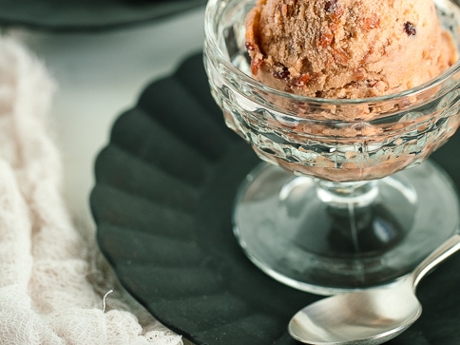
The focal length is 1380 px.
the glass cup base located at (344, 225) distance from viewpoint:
17.9 inches
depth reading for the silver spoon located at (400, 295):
16.4 inches
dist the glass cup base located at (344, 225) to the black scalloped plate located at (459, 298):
2.0 inches
